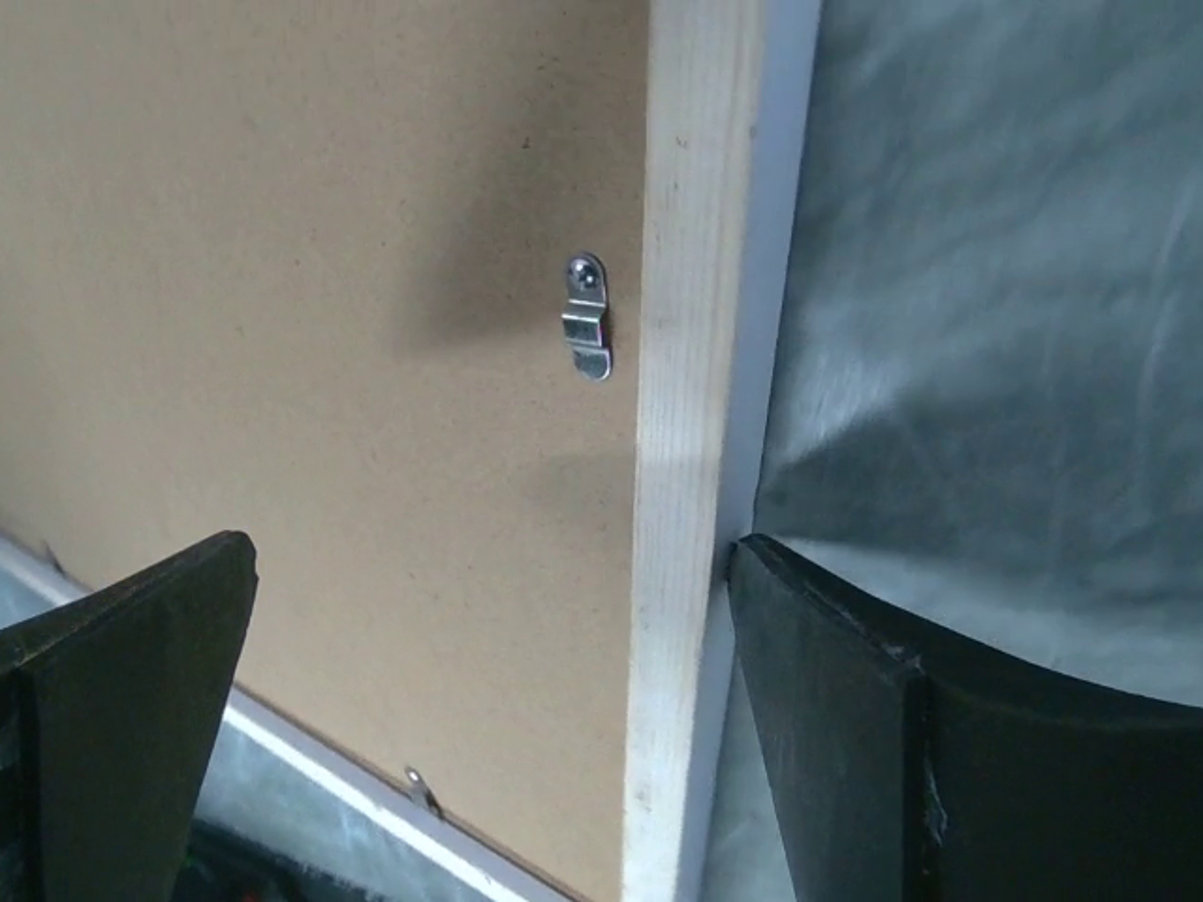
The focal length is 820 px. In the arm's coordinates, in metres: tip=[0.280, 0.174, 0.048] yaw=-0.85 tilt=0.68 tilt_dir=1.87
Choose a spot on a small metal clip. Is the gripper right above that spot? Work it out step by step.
Small metal clip: pixel (585, 311)
Going straight down, the gripper lands at: (576, 472)
Error right in the image ≈ 0.000 m
Error up in the image ≈ 0.037 m
Image right, in the arm's axes = (cos(yaw), sin(yaw)) = (cos(-0.85), sin(-0.85)) = (0.660, -0.751)
Image up, in the arm's axes = (-sin(yaw), cos(yaw)) = (0.751, 0.660)
Move = error right · image right + error up · image up = 0.000 · (0.660, -0.751) + 0.037 · (0.751, 0.660) = (0.028, 0.024) m
Goal = tip + move = (0.280, 0.174) + (0.028, 0.024) = (0.308, 0.198) m
Length of the move = √(0.028² + 0.024²) = 0.037 m
Lined up (within 0.02 m)? 0.037 ≥ 0.02, so no
